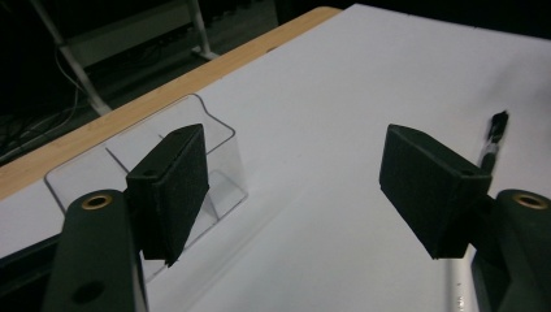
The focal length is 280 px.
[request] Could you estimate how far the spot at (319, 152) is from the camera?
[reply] 1.1 feet
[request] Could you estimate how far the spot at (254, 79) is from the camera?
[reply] 1.5 feet
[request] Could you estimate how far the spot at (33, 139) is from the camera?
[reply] 5.0 feet
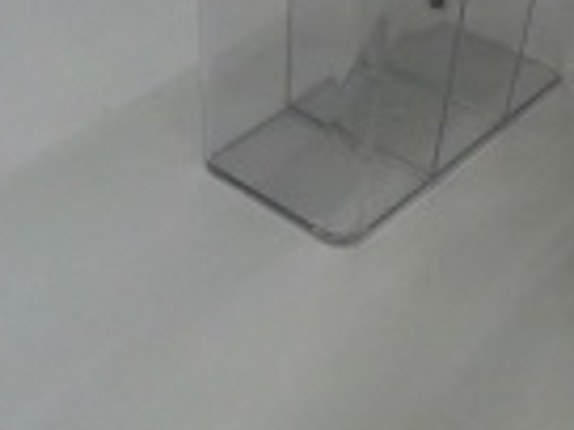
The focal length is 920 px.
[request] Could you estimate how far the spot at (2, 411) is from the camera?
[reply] 0.7 feet
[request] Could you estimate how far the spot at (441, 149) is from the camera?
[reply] 0.9 feet
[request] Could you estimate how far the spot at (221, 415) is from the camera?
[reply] 0.7 feet
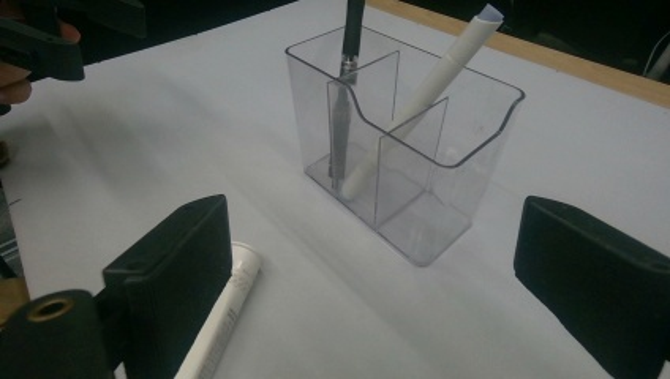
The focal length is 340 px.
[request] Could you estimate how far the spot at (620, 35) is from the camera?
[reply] 4.7 feet
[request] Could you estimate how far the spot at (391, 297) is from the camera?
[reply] 0.7 feet
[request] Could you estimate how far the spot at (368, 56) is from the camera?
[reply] 0.8 feet
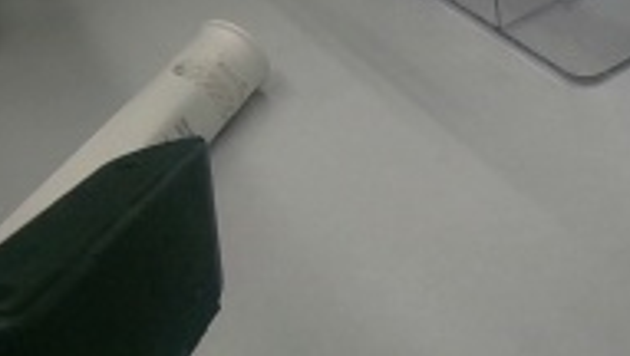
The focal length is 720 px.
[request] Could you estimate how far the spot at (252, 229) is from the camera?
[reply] 0.6 feet
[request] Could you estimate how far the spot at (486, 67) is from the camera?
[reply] 0.7 feet
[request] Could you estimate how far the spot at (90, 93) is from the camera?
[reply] 0.9 feet
